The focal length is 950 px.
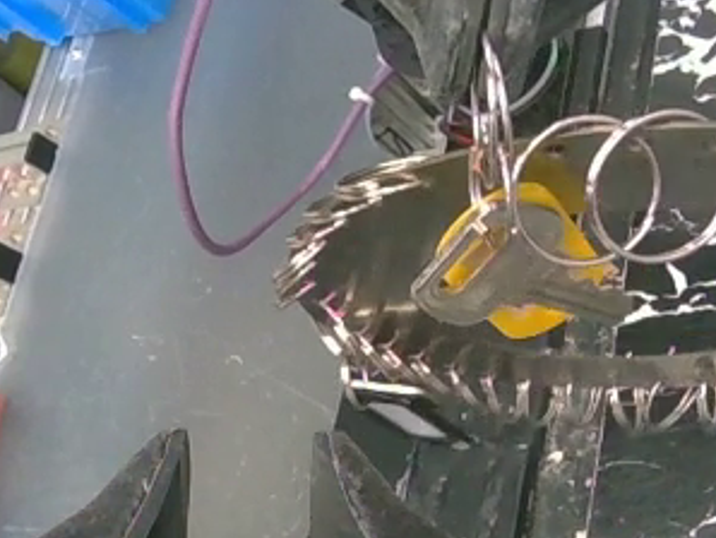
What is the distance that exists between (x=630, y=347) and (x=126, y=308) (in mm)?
383

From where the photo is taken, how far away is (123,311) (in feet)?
2.28

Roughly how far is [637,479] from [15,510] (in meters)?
0.46

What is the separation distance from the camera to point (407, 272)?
0.510 feet

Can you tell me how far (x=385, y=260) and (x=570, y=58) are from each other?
1.407ft

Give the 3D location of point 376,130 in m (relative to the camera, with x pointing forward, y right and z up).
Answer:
(0.609, 0.010, 0.087)

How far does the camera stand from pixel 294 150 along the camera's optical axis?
65.4 centimetres

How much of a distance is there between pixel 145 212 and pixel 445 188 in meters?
0.60

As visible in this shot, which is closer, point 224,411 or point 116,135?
point 224,411

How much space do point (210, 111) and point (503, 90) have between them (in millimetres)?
613

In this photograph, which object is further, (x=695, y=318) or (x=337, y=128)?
(x=337, y=128)

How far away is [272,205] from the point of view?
642 millimetres

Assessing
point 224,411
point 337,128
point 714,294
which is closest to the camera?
point 714,294

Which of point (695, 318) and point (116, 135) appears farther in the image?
point (116, 135)

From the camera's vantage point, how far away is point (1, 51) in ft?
7.33

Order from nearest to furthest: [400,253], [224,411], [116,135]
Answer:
[400,253], [224,411], [116,135]

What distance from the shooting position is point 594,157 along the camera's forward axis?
0.14 meters

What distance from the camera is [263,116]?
2.259ft

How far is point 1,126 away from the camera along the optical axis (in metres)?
2.22

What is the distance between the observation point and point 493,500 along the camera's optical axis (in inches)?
18.42

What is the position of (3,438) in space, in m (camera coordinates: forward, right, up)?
(0.719, -0.282, -0.134)

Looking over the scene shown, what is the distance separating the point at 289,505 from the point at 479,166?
1.378 feet

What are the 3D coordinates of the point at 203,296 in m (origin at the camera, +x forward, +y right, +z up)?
(0.646, -0.108, -0.019)
